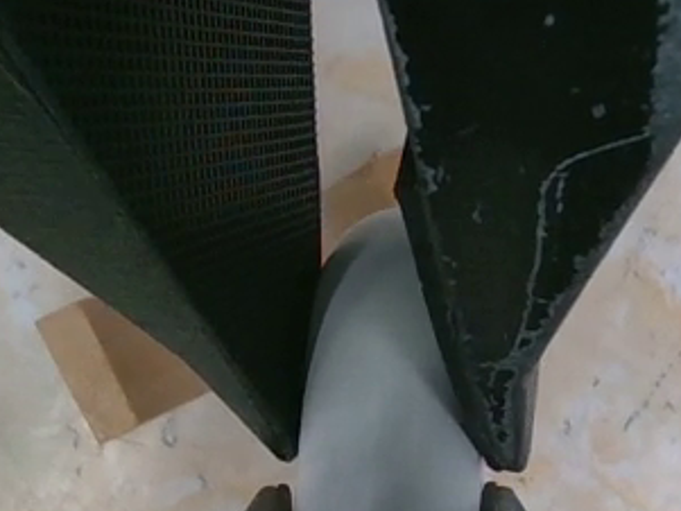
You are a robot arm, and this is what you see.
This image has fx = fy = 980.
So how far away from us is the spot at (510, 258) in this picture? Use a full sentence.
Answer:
The spot at (510, 258) appears at a camera distance of 0.083 m.
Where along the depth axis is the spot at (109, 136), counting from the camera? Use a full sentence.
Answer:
The camera is separated from the spot at (109, 136) by 0.085 m.
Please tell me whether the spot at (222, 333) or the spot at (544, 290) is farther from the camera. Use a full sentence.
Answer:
Out of the spot at (222, 333) and the spot at (544, 290), the one further from the camera is the spot at (222, 333).
